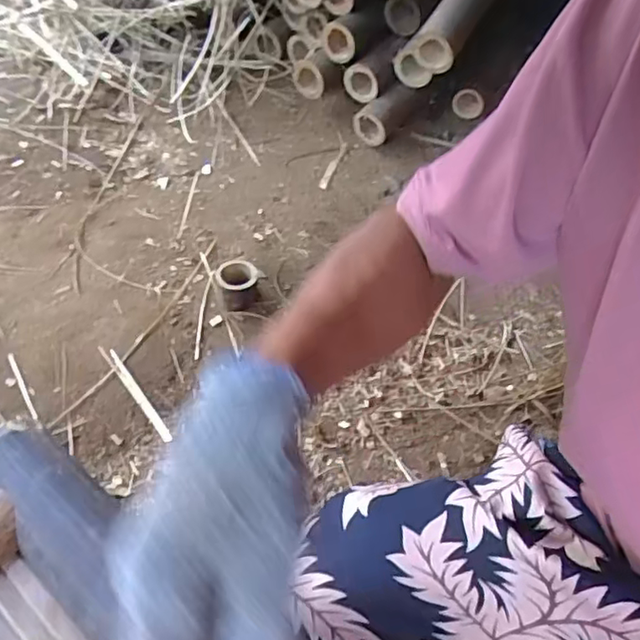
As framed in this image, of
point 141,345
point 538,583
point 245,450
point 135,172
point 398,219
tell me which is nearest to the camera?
point 245,450

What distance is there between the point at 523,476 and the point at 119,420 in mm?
577

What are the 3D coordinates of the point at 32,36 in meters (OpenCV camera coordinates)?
(-0.643, -0.633, 1.351)

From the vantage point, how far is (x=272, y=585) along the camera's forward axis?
229 mm

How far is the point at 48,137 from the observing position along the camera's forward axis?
120.8 centimetres

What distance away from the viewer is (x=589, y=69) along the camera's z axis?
0.28 metres

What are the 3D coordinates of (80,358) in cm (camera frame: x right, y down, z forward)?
(-36.0, 5.7, 90.9)

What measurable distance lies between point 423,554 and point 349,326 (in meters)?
0.23

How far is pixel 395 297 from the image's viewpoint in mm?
379

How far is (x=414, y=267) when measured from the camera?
1.268 feet

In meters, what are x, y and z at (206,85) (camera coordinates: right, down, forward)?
(-0.237, -0.488, 1.262)

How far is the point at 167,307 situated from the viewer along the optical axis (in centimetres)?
98.3

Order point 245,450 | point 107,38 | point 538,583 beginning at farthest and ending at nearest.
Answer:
point 107,38 → point 538,583 → point 245,450

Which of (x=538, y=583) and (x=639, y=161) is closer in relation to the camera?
(x=639, y=161)

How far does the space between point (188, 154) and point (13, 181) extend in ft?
1.08

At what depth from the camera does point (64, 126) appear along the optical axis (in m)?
1.24

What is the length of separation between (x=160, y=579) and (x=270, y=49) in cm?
127.3

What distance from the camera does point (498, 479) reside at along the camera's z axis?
20.21 inches

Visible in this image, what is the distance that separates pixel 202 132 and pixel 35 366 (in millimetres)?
610

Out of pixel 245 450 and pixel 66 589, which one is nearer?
pixel 245 450

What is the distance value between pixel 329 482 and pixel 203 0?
977 millimetres

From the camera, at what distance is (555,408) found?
0.91 m

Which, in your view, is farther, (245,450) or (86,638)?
(86,638)
